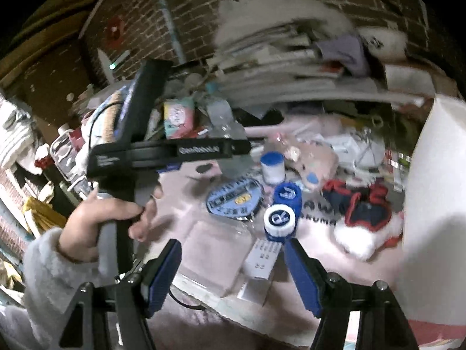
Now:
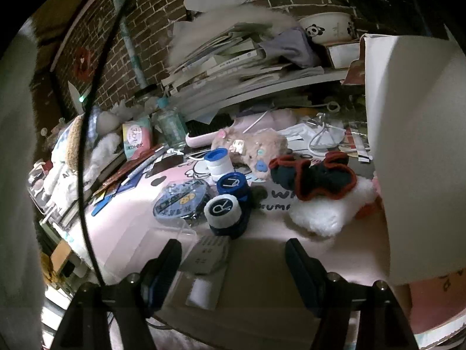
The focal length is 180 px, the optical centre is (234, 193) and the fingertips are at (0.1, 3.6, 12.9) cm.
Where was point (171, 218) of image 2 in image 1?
[226, 216]
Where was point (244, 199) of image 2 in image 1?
[297, 211]
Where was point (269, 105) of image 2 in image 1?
[319, 108]
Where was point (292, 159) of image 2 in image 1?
[345, 185]
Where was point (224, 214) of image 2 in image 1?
[283, 226]
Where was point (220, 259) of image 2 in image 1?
[274, 264]
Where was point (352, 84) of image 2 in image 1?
[402, 111]
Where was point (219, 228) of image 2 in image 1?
[275, 236]
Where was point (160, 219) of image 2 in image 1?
[214, 214]
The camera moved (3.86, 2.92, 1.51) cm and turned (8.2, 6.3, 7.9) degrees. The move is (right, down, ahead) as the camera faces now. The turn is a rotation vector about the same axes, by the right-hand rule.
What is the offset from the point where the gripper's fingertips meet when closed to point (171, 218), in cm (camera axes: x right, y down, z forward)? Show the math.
Same point in image 1: (226, 216)
Lens distortion: too large to triangulate
Estimated depth ≈ 16.8 cm
Right of the camera ≈ -6.2 cm
Down from the camera ≈ 2.4 cm
From the fingertips = (right, down, depth) - fingertips = (-6.2, 2.4, 16.8) - (0.1, 3.6, 12.9) = (-6.3, -1.2, 3.9) cm
Between the fingers? no
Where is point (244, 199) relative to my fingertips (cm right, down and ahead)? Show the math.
Same point in image 1: (297, 211)
Lens distortion: too large to triangulate
Estimated depth ≈ 15.9 cm
Right of the camera = (x - centre x) · depth / focal length = (244 - 234) · 15.9 / 180 = 0.9 cm
Down from the camera = (y - centre y) · depth / focal length = (199 - 193) · 15.9 / 180 = 0.5 cm
From the fingertips = (right, down, depth) - fingertips = (0.9, 0.5, 15.9) - (0.1, 3.6, 12.9) = (0.8, -3.1, 3.0) cm
Between the fingers? no
